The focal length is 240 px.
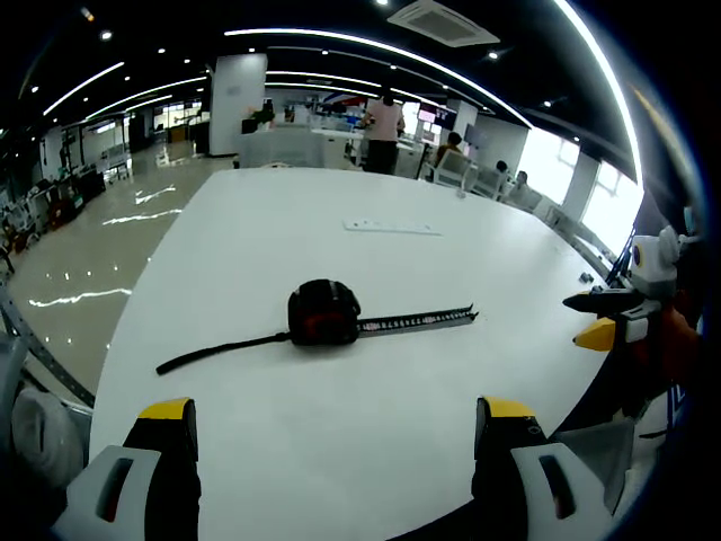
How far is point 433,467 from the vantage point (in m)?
0.195

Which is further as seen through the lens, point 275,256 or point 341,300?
point 275,256

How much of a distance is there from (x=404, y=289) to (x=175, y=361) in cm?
38.3

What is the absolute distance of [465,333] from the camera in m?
0.361

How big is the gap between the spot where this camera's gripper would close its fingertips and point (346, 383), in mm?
163

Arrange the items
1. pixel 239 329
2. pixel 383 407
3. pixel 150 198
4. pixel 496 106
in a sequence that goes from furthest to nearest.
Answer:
pixel 496 106 → pixel 150 198 → pixel 239 329 → pixel 383 407

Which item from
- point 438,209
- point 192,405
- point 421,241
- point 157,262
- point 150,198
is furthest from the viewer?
point 150,198

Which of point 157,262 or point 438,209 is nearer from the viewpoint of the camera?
point 157,262

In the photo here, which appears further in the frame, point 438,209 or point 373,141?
point 373,141

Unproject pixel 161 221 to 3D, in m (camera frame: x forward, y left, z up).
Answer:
(1.914, 1.974, 0.680)

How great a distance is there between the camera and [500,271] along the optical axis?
1.829 feet

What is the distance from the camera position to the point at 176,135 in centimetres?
377.5

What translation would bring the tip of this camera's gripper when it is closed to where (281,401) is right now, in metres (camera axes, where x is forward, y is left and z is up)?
(0.120, 0.077, -0.071)

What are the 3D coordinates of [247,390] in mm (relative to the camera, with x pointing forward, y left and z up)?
(237, 114, -120)

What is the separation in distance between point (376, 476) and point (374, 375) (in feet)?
0.414

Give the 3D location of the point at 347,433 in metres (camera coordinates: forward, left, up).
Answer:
(0.221, -0.001, -0.158)

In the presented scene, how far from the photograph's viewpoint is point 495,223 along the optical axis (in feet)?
2.924

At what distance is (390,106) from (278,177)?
8.797ft

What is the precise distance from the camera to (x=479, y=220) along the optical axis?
0.853 meters

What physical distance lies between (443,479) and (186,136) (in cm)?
663.4

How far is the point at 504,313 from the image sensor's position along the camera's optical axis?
0.419 m

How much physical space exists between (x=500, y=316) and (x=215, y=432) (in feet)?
1.682

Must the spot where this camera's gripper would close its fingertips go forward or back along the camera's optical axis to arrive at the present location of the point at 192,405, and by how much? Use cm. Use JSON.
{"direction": "back", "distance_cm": 3.2}

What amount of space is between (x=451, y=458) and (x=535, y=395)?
0.679 ft

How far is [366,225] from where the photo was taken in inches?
23.11

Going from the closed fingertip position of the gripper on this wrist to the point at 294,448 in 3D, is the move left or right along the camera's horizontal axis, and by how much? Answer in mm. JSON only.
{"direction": "left", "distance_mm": 57}

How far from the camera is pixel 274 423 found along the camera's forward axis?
0.215m
